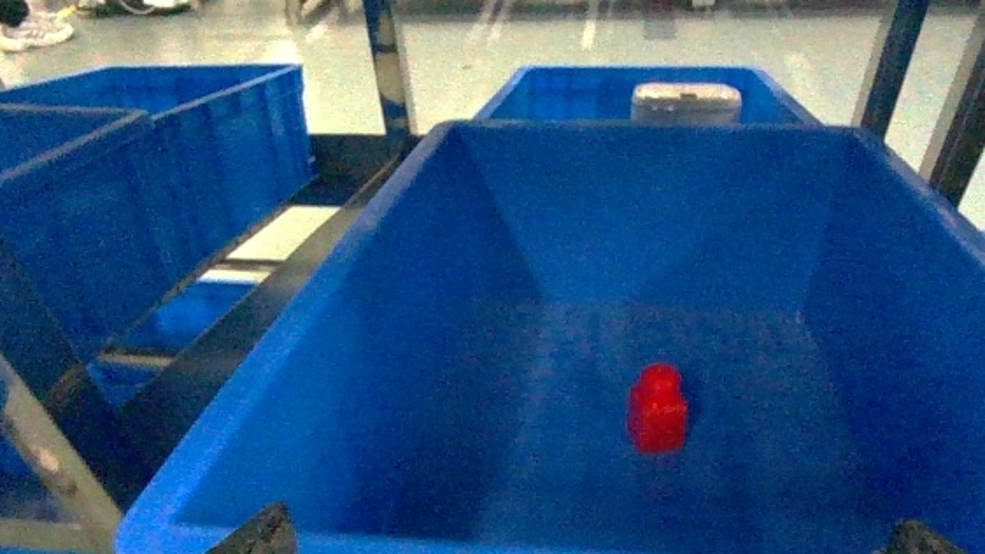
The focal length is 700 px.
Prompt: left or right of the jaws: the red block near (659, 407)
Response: For the red block near (659, 407), it's right.

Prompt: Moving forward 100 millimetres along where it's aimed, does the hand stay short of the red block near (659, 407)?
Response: Yes.

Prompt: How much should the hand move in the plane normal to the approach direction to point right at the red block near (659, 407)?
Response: Shift 77 millimetres to the right and 187 millimetres down.

